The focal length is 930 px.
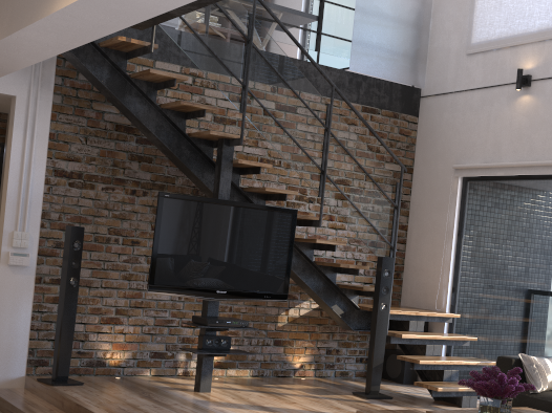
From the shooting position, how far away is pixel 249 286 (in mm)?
7353

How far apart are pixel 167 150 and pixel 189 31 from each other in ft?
3.20

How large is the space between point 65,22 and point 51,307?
10.5 ft

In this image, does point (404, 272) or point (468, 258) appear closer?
point (468, 258)

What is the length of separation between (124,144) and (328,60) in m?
3.97

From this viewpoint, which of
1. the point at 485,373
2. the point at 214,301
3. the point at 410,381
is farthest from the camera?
the point at 410,381

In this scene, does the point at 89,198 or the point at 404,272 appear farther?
the point at 404,272

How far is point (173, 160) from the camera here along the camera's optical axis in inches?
299

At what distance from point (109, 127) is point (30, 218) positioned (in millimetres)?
979

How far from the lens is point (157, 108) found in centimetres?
743

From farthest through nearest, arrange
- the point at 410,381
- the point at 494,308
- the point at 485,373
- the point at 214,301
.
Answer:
the point at 410,381, the point at 494,308, the point at 214,301, the point at 485,373

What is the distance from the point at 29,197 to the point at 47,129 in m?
0.55

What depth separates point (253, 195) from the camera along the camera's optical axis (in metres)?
7.83

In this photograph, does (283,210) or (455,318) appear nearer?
(283,210)

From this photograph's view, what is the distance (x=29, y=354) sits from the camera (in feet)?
24.4

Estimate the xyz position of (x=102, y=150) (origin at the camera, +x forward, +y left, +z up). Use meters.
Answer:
(7.74, 1.40, 0.45)

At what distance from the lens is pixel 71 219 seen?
300 inches

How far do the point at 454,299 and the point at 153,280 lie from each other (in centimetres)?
315

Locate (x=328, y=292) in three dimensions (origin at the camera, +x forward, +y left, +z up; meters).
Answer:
(8.31, -0.48, -0.78)

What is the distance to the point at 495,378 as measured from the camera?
193 inches

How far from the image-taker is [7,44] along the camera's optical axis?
570cm

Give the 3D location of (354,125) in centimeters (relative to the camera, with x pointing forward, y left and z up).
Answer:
(900, -76, 78)

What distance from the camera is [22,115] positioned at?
742 centimetres
